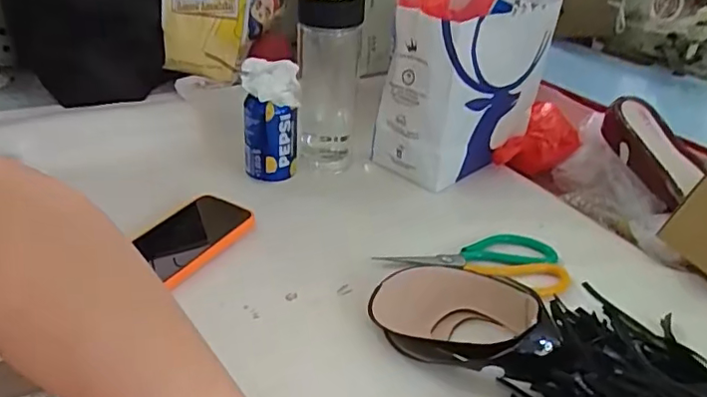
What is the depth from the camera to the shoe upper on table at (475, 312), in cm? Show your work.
Edges: (367, 305), (558, 333)
True size across the view: about 16.9 cm
Apparent size = sqrt((558 - 367)^2 + (333 - 305)^2) = 193 px
Focal length: about 560 px
Distance from the camera = focal length * true size / apparent size = 560 * 16.9 / 193 = 49.0 cm
